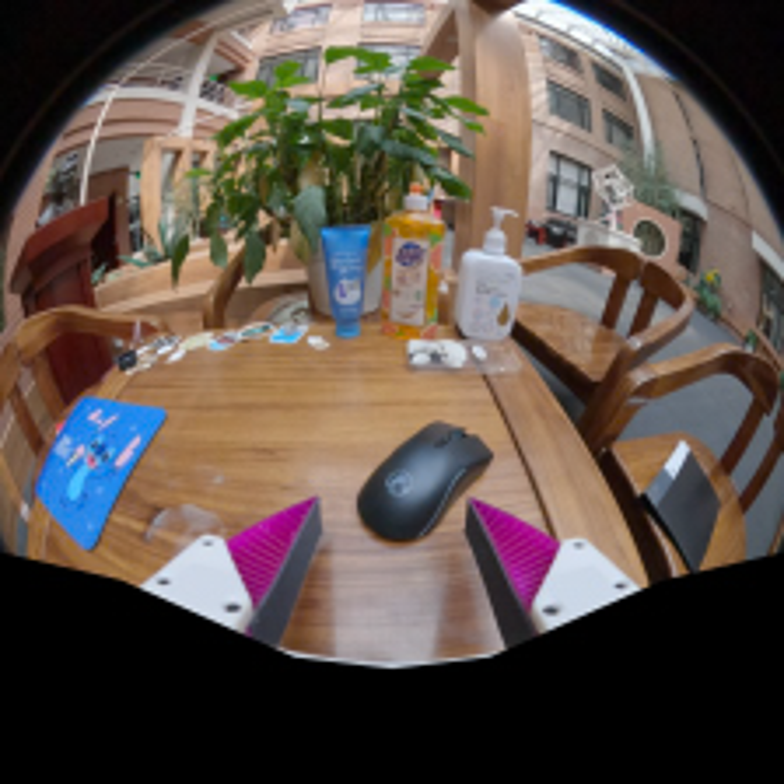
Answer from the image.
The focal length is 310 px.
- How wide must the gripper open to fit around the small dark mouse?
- 5.1 centimeters
